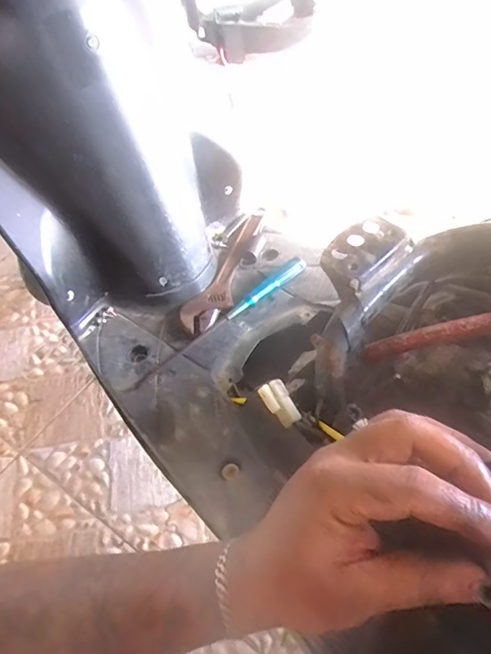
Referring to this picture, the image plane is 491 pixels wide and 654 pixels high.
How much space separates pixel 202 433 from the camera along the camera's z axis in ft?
1.947

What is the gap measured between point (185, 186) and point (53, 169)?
18.3 centimetres

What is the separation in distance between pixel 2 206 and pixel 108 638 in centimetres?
52.1

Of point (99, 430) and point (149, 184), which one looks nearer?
point (149, 184)

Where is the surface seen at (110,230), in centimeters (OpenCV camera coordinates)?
(-18.5, -13.3, 69.3)

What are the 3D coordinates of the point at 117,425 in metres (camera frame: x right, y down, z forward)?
(-0.226, 0.173, 0.892)

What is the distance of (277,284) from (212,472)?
0.299 m

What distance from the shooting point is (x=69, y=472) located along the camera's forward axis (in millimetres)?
853

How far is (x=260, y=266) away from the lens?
0.787 meters

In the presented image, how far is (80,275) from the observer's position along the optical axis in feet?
2.377

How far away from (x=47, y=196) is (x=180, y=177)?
0.178m

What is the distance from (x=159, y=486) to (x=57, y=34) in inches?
25.39

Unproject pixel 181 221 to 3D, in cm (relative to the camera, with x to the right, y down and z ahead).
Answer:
(-8.8, -14.6, 70.2)

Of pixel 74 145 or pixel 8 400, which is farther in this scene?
pixel 8 400

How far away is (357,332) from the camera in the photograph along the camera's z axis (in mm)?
384

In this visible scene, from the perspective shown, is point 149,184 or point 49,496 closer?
point 149,184

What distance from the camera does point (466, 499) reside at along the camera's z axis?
20.8 centimetres

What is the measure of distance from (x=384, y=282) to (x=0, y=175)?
0.495 m

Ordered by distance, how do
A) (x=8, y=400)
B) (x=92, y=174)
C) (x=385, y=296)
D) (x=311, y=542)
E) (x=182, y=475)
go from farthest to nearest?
(x=8, y=400) → (x=92, y=174) → (x=182, y=475) → (x=385, y=296) → (x=311, y=542)

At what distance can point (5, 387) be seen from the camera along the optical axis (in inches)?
37.48

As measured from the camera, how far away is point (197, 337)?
0.706 m

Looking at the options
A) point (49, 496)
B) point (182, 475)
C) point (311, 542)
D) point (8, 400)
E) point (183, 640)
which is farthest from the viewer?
point (8, 400)

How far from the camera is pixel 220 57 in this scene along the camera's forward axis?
61.65 inches
